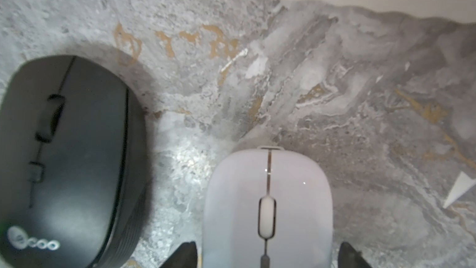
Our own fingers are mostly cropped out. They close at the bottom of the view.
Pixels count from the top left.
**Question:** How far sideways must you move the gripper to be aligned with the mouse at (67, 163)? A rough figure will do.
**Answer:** left by 8 cm

